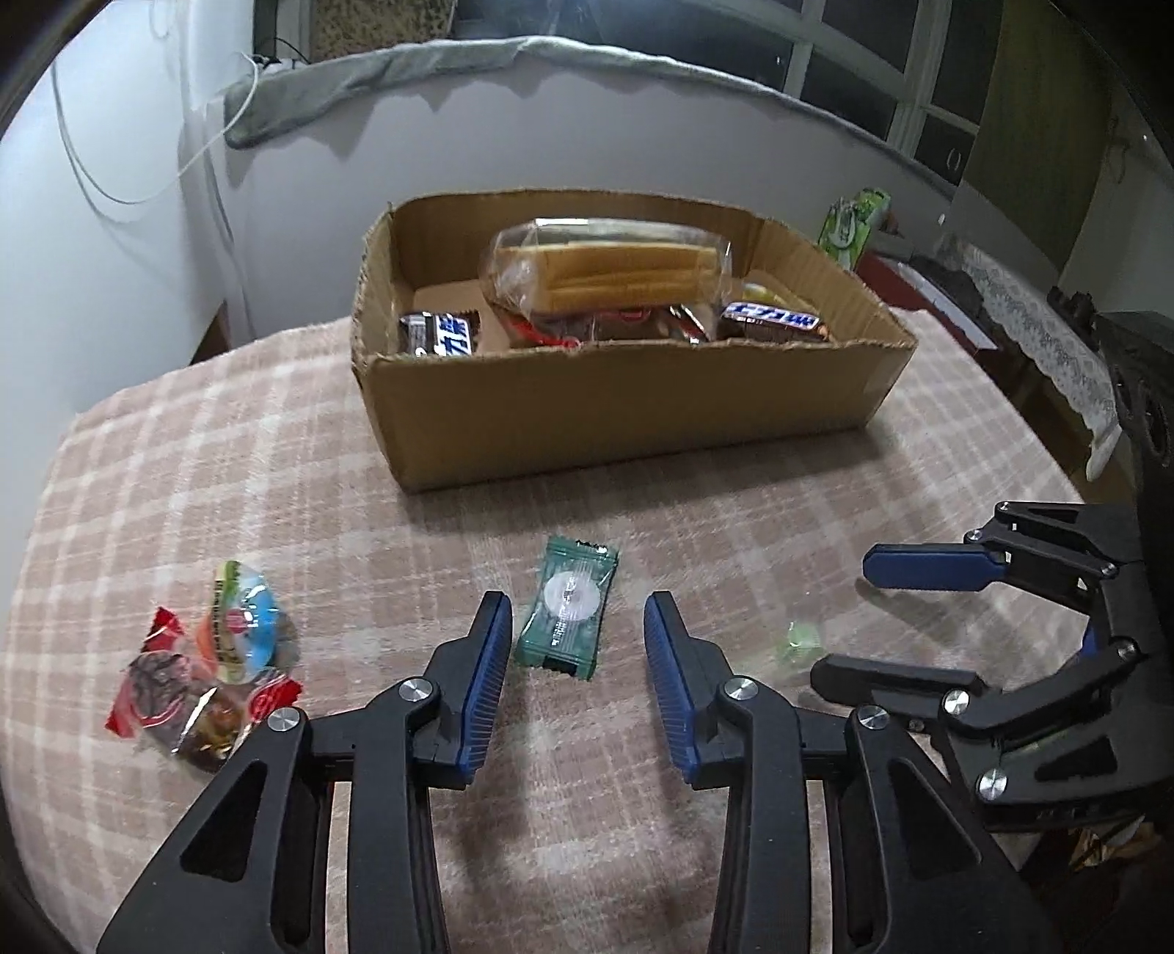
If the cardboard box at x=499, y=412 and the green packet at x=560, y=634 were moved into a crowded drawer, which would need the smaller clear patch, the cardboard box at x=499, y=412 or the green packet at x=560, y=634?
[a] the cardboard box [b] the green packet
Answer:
b
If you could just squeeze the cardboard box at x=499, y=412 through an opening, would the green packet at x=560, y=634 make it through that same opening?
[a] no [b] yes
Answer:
b
